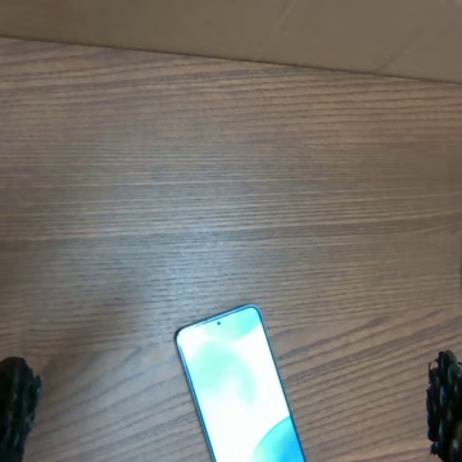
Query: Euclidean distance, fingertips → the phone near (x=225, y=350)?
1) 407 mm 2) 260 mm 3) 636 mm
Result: 2)
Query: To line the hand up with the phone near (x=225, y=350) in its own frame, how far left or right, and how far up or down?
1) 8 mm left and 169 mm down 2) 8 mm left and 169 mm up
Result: 1)
